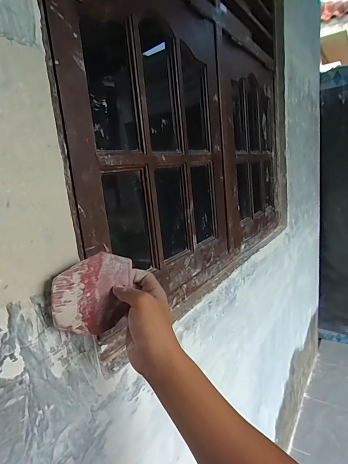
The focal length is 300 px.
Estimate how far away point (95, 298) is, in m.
0.360
